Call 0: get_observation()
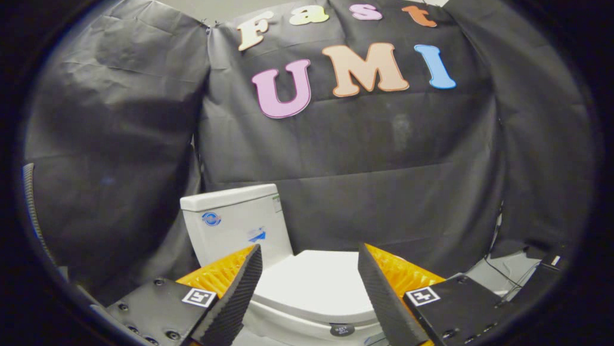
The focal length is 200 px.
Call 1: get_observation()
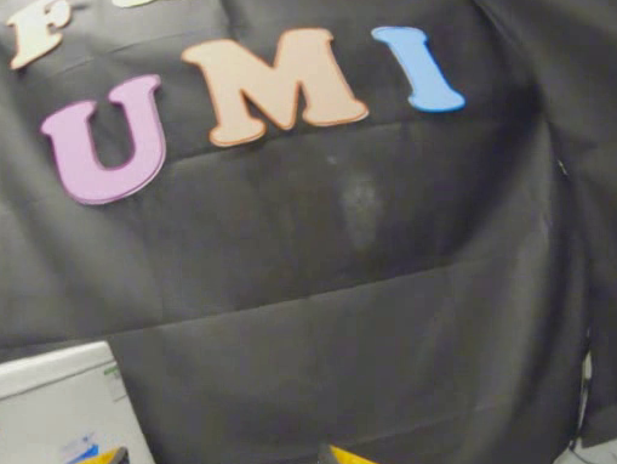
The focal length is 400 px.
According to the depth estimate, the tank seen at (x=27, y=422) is 0.371 m from the camera.
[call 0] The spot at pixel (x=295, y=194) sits 0.879 m from the camera.
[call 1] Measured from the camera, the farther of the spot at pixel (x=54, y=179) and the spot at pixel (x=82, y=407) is the spot at pixel (x=54, y=179).
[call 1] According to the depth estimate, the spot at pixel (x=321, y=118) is 0.817 m from the camera.
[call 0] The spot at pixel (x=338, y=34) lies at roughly 0.717 m from the camera.
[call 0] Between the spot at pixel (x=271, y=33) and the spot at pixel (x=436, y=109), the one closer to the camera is the spot at pixel (x=436, y=109).
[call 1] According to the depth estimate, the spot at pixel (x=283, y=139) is 0.816 m from the camera.
